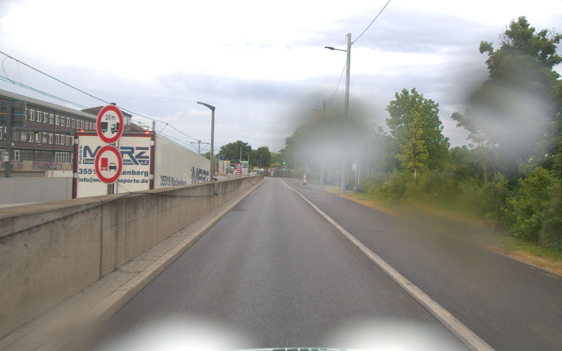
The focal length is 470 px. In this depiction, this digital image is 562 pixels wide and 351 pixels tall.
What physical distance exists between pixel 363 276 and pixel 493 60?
18736 mm

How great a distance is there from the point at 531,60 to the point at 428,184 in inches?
249

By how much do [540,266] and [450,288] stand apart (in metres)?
2.60

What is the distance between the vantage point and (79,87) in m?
7.40

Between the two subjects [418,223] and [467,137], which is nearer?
[418,223]

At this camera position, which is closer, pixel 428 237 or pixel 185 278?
pixel 185 278

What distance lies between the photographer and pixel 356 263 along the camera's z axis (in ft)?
26.4

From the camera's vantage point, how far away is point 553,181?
1141 centimetres

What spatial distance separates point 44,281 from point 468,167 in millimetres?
21030

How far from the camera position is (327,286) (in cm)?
644

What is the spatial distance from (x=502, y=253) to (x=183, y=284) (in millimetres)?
6024

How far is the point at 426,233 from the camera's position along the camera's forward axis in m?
11.9

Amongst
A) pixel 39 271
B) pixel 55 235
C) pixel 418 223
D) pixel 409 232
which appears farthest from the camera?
pixel 418 223

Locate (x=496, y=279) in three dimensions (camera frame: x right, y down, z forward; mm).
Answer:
(2970, 1431, 6644)

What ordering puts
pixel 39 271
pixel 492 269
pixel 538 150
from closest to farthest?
pixel 39 271 → pixel 492 269 → pixel 538 150

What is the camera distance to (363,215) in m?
16.8

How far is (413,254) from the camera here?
858 cm

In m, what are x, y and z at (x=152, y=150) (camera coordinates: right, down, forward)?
(-4.21, -0.65, 14.91)

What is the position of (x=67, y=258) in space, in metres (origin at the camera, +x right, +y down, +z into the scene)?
(-2.31, 0.87, 5.01)

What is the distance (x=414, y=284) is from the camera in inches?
249

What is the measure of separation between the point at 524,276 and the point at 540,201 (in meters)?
5.64

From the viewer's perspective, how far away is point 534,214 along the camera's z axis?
37.5 ft

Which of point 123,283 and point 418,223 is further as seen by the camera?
point 418,223
